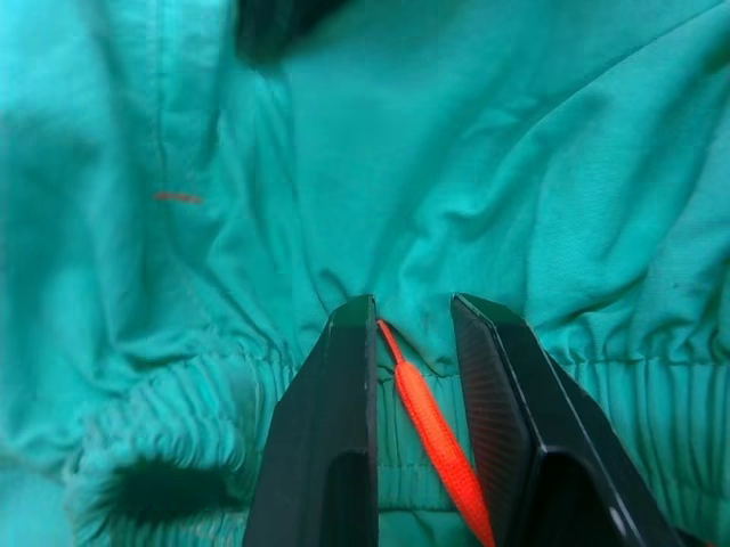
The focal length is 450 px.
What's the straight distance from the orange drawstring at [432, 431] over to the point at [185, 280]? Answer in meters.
They're about 0.061 meters apart.
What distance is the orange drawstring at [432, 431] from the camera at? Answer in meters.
That's 0.086 meters.
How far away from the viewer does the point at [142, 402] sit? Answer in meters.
I'd say 0.080 meters.
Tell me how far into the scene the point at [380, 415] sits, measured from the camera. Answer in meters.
0.098 meters, roughly.
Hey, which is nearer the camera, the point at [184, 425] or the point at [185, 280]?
That would be the point at [184, 425].
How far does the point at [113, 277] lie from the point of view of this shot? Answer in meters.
I'd estimate 0.087 meters.
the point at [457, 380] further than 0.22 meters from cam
No
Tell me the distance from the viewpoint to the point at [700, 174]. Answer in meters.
Somewhere near 0.086 meters.
